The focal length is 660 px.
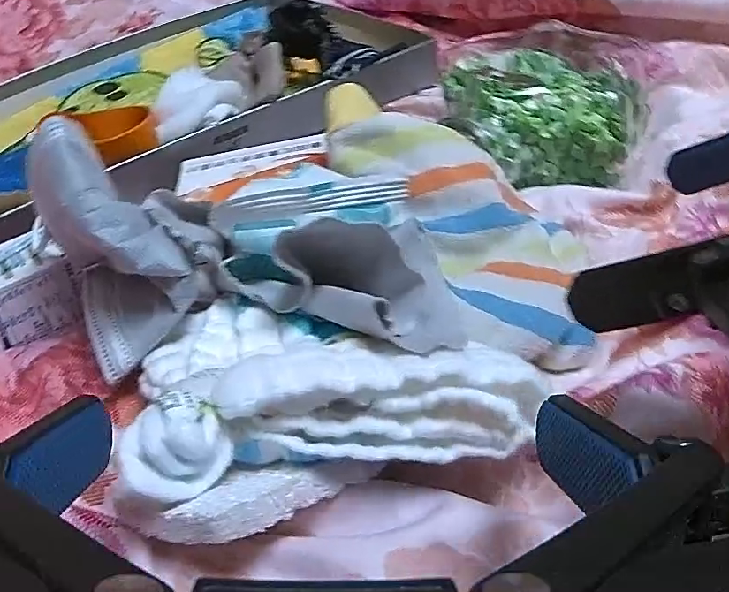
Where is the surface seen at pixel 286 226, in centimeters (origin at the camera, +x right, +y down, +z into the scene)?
(-2.8, -2.5, 23.6)

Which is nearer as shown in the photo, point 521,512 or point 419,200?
point 521,512

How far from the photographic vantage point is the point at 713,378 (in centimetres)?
21.3

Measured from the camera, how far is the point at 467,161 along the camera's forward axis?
0.287m

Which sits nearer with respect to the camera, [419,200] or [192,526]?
[192,526]

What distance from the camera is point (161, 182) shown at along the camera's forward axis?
0.357 m

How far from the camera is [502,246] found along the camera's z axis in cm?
27.0

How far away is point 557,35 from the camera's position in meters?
0.405

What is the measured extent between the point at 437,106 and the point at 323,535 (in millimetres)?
350

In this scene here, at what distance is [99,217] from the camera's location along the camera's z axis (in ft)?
0.691

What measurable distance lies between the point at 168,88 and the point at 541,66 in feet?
0.772

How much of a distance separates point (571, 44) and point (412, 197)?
0.683ft

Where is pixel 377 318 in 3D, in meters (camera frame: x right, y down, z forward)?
(0.004, 0.007, 0.193)

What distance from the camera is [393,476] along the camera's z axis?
0.600ft

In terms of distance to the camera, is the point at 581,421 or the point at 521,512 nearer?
the point at 581,421

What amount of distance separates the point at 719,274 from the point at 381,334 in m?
0.095

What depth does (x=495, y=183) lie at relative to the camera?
0.928 feet
